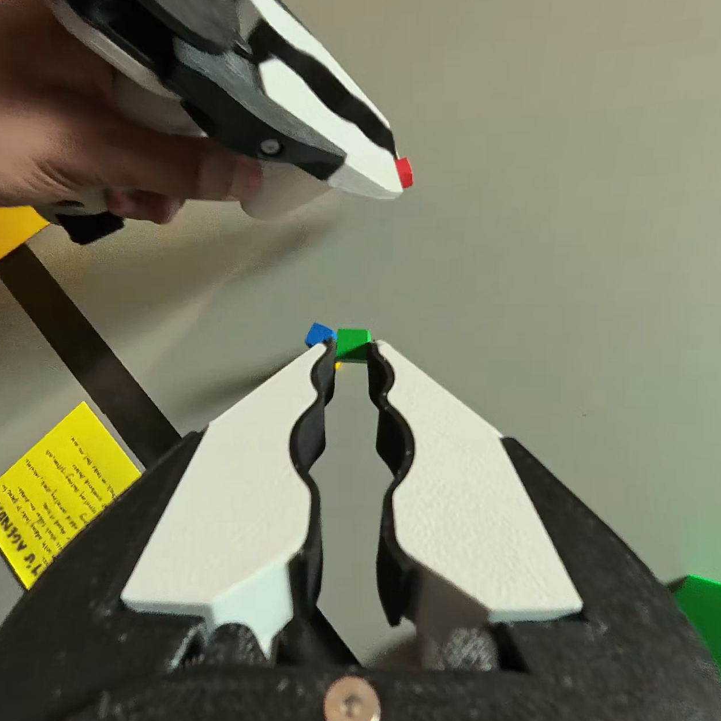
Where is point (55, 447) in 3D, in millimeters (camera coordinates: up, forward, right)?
(-48, 245, -164)

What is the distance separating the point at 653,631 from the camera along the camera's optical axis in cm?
5.9

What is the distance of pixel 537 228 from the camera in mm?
250

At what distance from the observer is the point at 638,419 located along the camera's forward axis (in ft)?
0.71

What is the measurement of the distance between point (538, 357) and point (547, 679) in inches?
7.56

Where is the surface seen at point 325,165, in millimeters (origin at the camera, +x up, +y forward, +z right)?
(72, 179, -13)

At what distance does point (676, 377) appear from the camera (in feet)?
0.72

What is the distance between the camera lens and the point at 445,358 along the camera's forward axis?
0.23 meters

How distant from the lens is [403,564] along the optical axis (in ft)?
0.23

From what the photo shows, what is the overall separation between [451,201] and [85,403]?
22.8cm

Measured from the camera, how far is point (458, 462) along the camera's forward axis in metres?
0.09

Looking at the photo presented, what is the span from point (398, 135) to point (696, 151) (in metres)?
0.16

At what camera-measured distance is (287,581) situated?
6.7 cm

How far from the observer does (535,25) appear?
286 millimetres

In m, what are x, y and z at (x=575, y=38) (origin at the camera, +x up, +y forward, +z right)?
(0.184, 0.280, 0.124)
